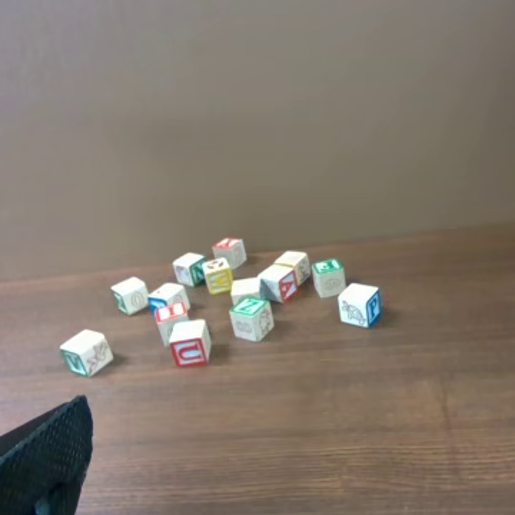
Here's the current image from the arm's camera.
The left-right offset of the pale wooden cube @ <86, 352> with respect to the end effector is 21.7 cm to the left.
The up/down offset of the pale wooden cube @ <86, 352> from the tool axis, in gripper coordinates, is 19.1 cm down.
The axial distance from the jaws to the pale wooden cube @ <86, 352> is 28.3 cm.
